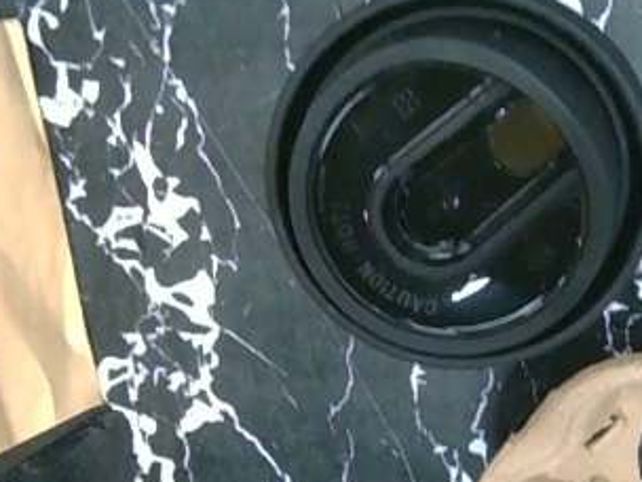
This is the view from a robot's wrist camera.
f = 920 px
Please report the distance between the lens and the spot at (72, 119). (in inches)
around 13.7 in
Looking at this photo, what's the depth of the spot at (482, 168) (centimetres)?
around 19.5 cm
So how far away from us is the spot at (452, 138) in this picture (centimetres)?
around 19.1 cm
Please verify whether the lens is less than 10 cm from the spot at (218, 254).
nope
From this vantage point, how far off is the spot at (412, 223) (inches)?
around 8.0 in
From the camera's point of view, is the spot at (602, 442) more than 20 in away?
nope
